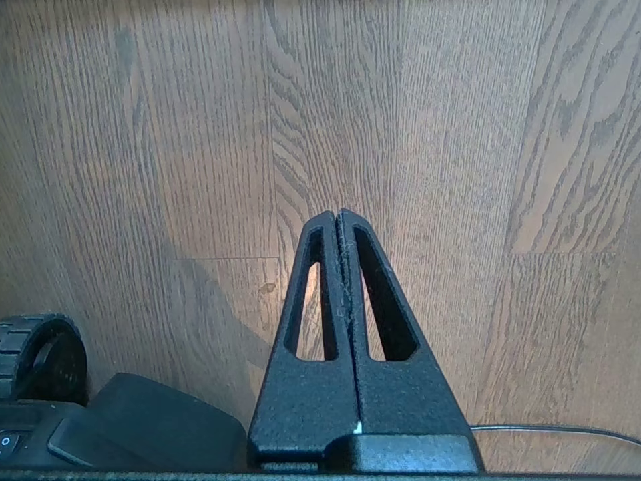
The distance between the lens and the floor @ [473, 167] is 44.2 centimetres.
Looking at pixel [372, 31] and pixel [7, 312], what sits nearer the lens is pixel [372, 31].
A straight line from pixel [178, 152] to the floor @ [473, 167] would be 30.2 centimetres long.
